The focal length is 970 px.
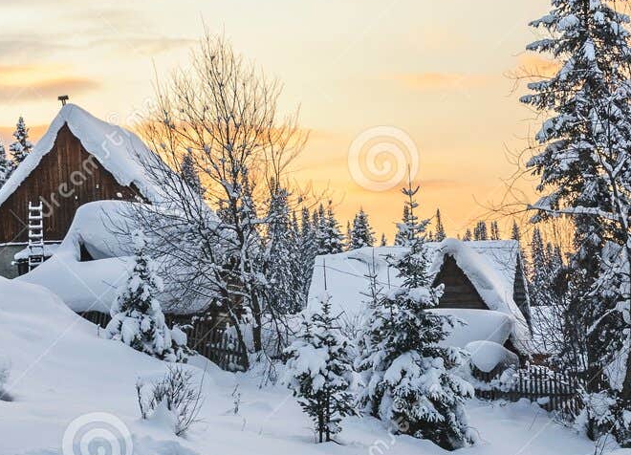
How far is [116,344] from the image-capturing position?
23.3 m

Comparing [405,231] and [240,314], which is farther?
[240,314]

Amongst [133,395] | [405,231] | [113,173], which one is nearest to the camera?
[133,395]

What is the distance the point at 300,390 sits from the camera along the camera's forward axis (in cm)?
1768

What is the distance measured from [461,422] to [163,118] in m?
15.5

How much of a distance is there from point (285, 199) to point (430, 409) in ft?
44.4

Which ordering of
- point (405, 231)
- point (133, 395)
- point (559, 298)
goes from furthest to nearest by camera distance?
point (559, 298) > point (405, 231) > point (133, 395)

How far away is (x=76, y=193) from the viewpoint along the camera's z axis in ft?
128

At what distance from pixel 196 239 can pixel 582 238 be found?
11076mm

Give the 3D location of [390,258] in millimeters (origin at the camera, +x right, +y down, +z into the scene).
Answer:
(1627, 709, 21573)

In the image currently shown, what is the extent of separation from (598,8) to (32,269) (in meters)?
22.5

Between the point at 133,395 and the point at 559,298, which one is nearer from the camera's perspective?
the point at 133,395

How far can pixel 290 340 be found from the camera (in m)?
28.6

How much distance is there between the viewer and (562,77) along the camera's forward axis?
2667 cm

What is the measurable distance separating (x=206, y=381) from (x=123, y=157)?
1681cm

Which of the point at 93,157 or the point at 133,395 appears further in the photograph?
the point at 93,157

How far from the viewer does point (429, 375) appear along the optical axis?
19926 mm

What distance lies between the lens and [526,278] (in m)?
45.1

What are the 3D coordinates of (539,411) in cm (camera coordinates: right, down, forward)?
(617, 511, 2696)

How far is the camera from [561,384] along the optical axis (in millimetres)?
26942

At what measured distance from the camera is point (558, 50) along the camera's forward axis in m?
27.5

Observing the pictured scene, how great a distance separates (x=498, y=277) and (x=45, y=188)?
64.3 feet

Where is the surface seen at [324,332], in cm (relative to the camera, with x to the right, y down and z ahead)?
(16, 204, 1876)
